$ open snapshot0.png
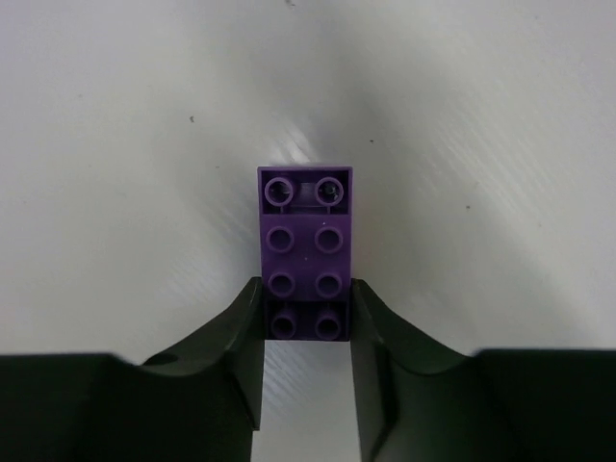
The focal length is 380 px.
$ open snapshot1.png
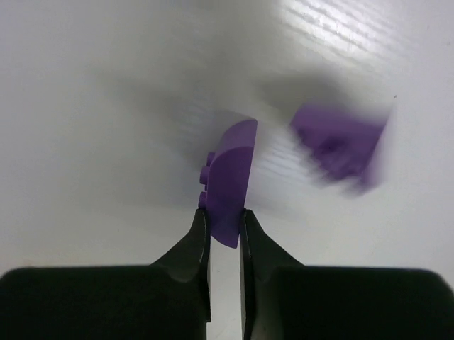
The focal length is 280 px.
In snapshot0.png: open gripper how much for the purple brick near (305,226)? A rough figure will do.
3 cm.
